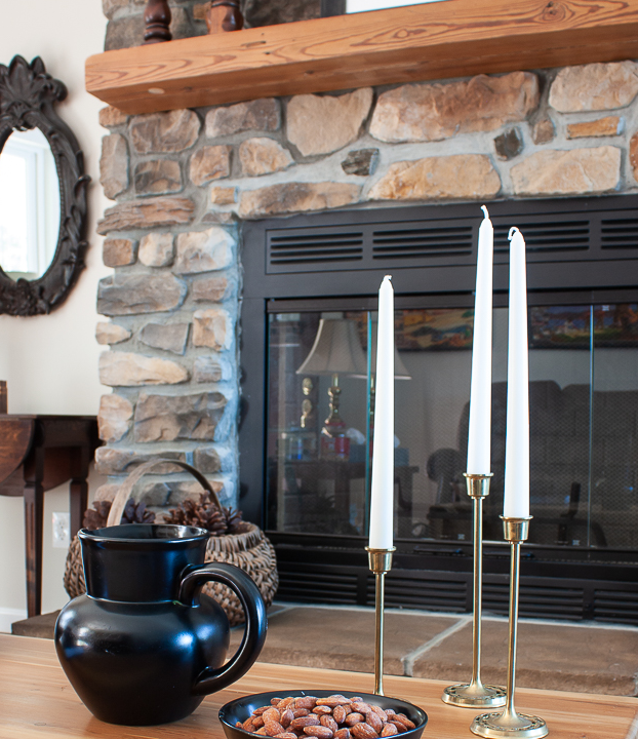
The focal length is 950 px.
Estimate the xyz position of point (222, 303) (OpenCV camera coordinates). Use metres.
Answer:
(-0.25, -0.17, 2.45)

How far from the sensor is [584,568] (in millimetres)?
2224

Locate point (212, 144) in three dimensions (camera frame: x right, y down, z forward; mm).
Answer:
(-280, -594, 2477)

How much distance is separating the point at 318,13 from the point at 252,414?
1.04 metres

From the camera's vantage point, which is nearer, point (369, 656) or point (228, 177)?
point (369, 656)

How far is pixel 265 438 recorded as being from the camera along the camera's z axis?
8.12 ft

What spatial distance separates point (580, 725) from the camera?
902mm

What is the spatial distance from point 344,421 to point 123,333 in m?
0.64

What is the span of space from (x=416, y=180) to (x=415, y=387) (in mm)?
512

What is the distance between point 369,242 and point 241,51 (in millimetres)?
556

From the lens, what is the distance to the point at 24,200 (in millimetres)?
3498

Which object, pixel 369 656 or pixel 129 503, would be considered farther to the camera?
pixel 129 503

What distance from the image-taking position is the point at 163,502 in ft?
8.15

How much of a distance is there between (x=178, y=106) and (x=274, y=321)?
63cm

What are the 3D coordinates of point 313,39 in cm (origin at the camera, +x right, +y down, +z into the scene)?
(-1, -77, 218)

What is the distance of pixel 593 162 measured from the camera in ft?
7.01

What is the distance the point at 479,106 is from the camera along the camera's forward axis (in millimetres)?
2226

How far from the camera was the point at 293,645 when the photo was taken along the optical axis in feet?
6.57

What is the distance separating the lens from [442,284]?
7.57ft

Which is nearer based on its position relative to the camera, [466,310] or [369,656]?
[369,656]

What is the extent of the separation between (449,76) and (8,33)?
209cm
